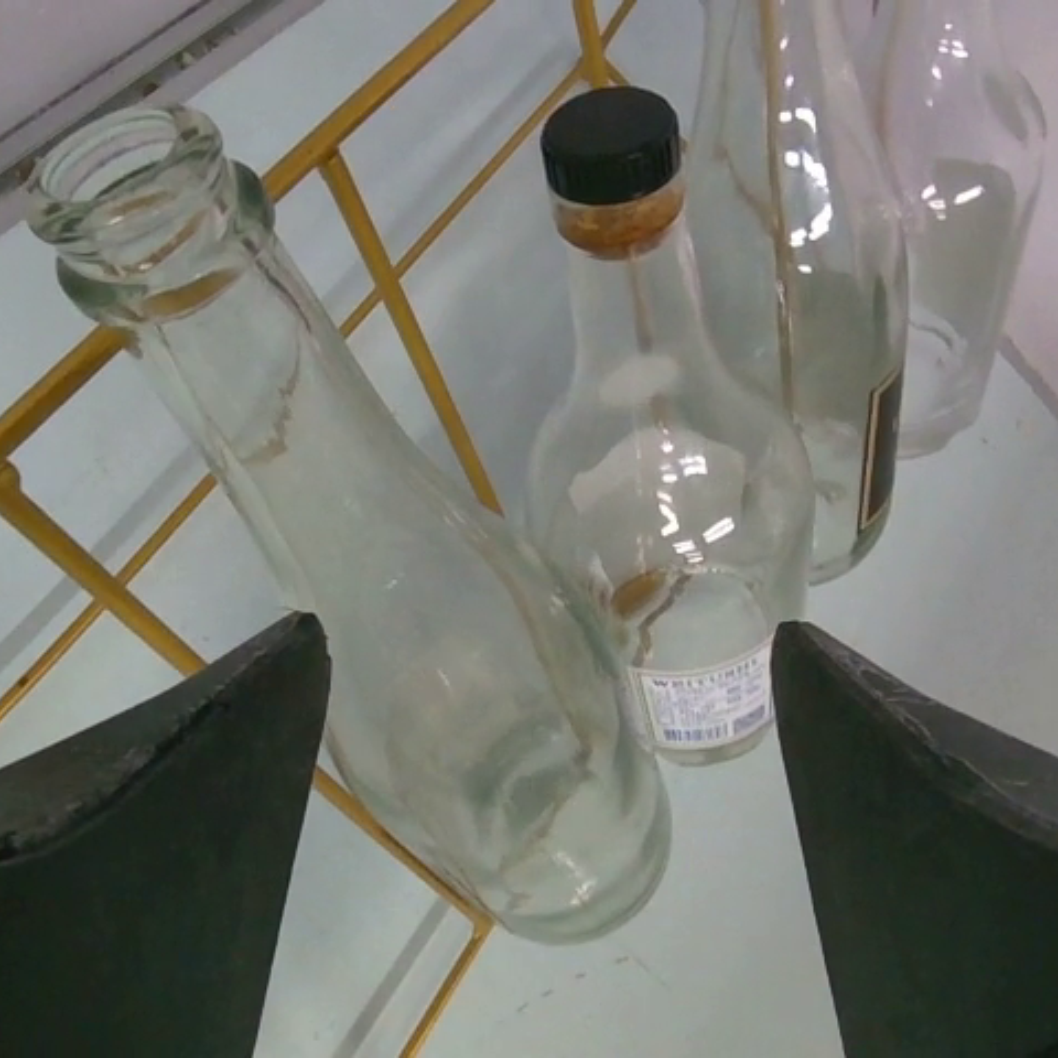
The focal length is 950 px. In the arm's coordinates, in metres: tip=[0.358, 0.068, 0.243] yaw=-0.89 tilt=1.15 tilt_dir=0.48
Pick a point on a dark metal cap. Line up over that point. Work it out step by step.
Dark metal cap: pixel (609, 131)
Where the gripper would land: (427, 670)
Gap right in the picture ≈ 0.018 m
Gap up in the picture ≈ 0.101 m
Picture right, in the arm's axes = (cos(yaw), sin(yaw)) = (cos(-0.89), sin(-0.89)) = (0.629, -0.777)
Picture up, in the arm's axes = (-sin(yaw), cos(yaw)) = (0.777, 0.629)
Move = gap right × picture right + gap up × picture up = 0.018 × (0.629, -0.777) + 0.101 × (0.777, 0.629) = (0.090, 0.050) m
New position = tip + move = (0.358, 0.068) + (0.090, 0.050) = (0.448, 0.118) m
Length of the move = √(0.090² + 0.050²) = 0.103 m
Lined up to begin with (within 0.02 m)? 0.103 ≥ 0.02, so no
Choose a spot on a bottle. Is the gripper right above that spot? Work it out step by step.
Bottle: pixel (668, 512)
Where the gripper would land: (427, 670)
Gap right in the picture ≈ 0.079 m
Gap up in the picture ≈ 0.049 m
Picture right, in the arm's axes = (cos(yaw), sin(yaw)) = (cos(-0.89), sin(-0.89)) = (0.629, -0.777)
Picture up, in the arm's axes = (-sin(yaw), cos(yaw)) = (0.777, 0.629)
Move = gap right × picture right + gap up × picture up = 0.079 × (0.629, -0.777) + 0.049 × (0.777, 0.629) = (0.088, -0.031) m
New position = tip + move = (0.358, 0.068) + (0.088, -0.031) = (0.446, 0.037) m
Length of the move = √(0.088² + (-0.031)²) = 0.093 m
Lined up (within 0.02 m)? 0.093 ≥ 0.02, so no
